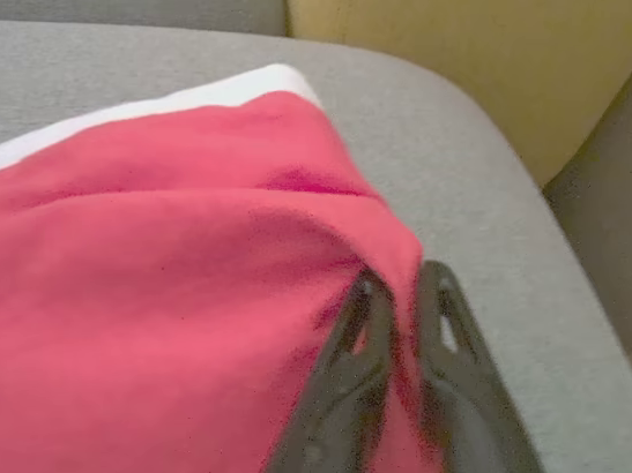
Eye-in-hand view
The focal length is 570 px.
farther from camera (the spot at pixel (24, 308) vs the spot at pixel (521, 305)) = spot at pixel (521, 305)
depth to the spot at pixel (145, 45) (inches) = 12
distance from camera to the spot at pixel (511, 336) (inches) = 9
